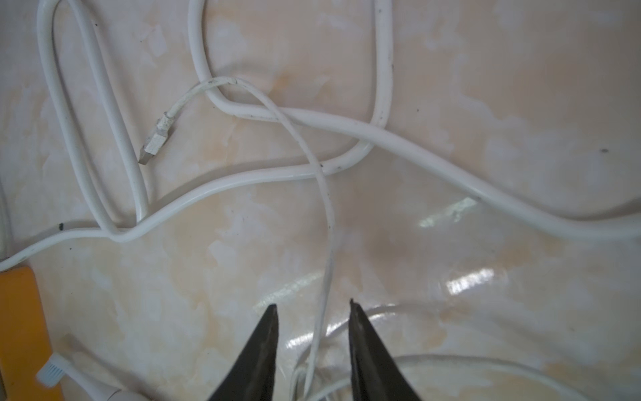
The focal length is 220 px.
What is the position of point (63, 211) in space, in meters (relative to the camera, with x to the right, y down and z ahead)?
(-0.205, 0.015, 0.184)

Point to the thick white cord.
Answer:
(413,149)

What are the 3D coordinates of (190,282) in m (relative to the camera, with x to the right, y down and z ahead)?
(-0.084, 0.057, 0.152)

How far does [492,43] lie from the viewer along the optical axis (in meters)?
0.090

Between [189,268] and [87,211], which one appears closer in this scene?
[189,268]

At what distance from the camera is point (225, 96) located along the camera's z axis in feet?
0.414

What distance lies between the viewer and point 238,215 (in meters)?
0.134

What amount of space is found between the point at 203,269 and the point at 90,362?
0.539 ft

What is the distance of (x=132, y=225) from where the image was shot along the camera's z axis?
161 mm

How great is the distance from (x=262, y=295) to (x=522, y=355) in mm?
130

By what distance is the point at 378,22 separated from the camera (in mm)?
99

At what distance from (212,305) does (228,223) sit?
0.056 metres

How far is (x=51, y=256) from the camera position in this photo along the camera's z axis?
0.197m

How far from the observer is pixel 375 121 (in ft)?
0.328

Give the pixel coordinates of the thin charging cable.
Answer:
[326, 207]

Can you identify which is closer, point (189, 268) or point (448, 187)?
point (448, 187)

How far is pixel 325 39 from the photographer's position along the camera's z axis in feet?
0.355

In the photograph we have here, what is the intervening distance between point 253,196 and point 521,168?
126mm

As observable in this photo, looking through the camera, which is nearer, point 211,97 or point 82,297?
point 211,97
